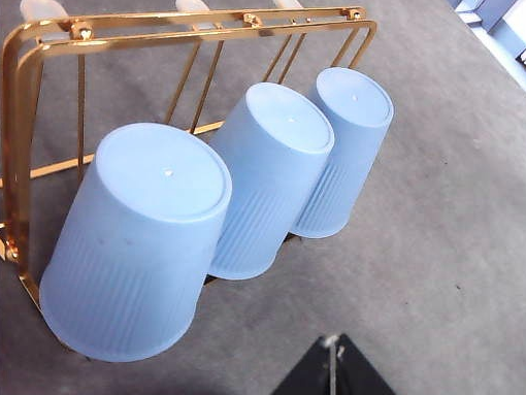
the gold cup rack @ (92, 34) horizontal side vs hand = left
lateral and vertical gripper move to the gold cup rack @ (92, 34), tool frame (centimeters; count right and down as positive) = [-9.9, -8.2]
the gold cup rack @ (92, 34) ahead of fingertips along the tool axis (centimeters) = 10.4
